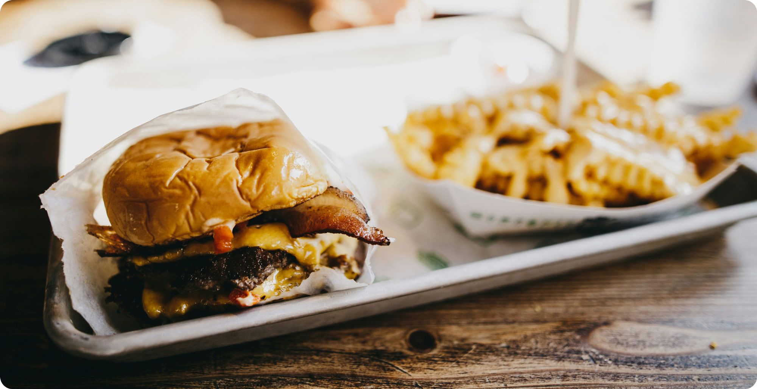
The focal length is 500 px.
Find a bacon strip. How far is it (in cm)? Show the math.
Position in the image: (327, 218)
Opposite edges: (249, 221), (390, 239)
Size in the image = √((390 - 249)² + (239 - 221)²) = 142 px
Actual size ≈ 6.4 cm
Depth = focal length · actual size / size in the image = 500 · 6.4 / 142 = 22.5 cm
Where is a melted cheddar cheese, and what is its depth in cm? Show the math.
Position in the image: (265, 241)
Opposite edges: (131, 258), (355, 241)
Size in the image = √((355 - 131)² + (258 - 241)²) = 225 px
Actual size ≈ 10.1 cm
Depth = focal length · actual size / size in the image = 500 · 10.1 / 225 = 22.4 cm
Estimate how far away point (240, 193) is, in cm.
20.6
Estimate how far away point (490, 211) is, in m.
0.287
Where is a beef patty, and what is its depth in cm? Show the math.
Position in the image: (195, 274)
Opposite edges: (106, 290), (293, 258)
Size in the image = √((293 - 106)² + (290 - 258)²) = 190 px
Actual size ≈ 8.3 cm
Depth = focal length · actual size / size in the image = 500 · 8.3 / 190 = 21.8 cm
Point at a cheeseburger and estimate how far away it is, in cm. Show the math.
Position in the image: (225, 221)
Opposite edges: (89, 233), (364, 208)
Size in the image = √((364 - 89)² + (233 - 208)²) = 276 px
Actual size ≈ 12.0 cm
Depth = focal length · actual size / size in the image = 500 · 12.0 / 276 = 21.7 cm
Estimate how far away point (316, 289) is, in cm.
22.3
